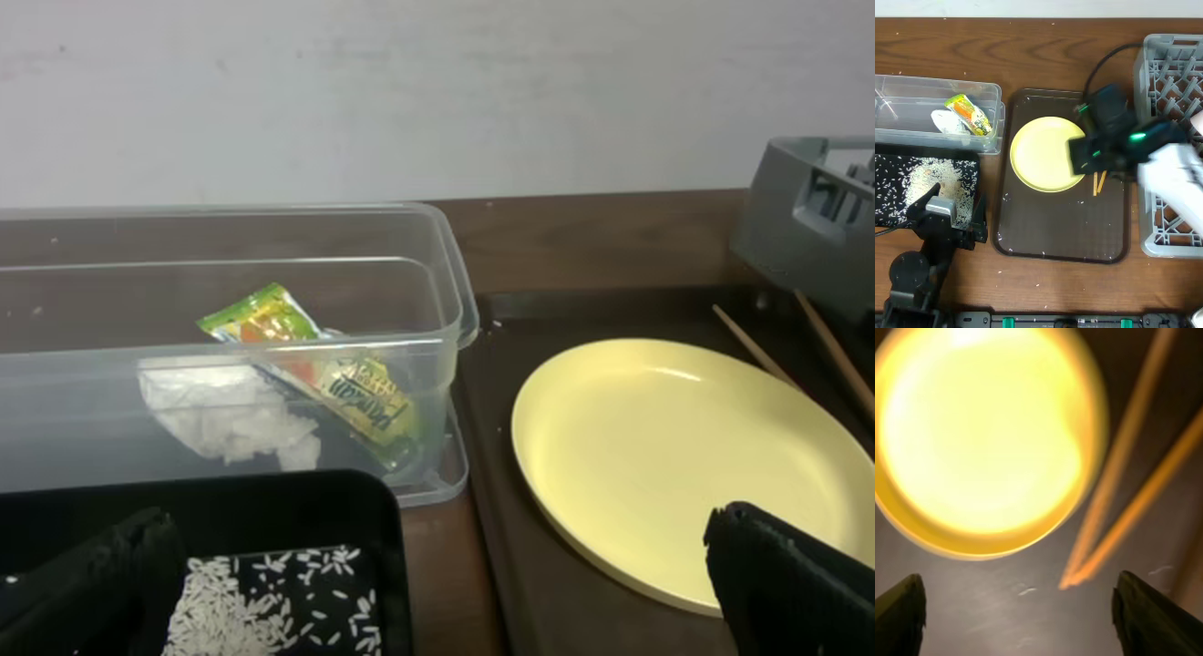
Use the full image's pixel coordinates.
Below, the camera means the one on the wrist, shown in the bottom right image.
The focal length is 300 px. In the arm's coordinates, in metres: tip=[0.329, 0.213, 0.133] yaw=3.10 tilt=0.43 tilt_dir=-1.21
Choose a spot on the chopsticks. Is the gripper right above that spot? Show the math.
Chopsticks: at (1125, 446)
Going straight down, the gripper lands at: (1044, 531)
Gap right in the image ≈ 0.056 m
Gap up in the image ≈ 0.062 m
Image right, in the arm's axes = (cos(yaw), sin(yaw)) = (cos(3.10), sin(3.10)) = (-0.999, 0.042)
Image up, in the arm's axes = (-sin(yaw), cos(yaw)) = (-0.042, -0.999)
Move = gap right · image right + gap up · image up = 0.056 · (-0.999, 0.042) + 0.062 · (-0.042, -0.999) = (-0.059, -0.060) m
New position = tip + move = (0.329, 0.213) + (-0.059, -0.060) = (0.270, 0.153) m
Distance to move = √((-0.059)² + (-0.060)²) = 0.084 m
Lined up (within 0.02 m)? 0.084 ≥ 0.02, so no
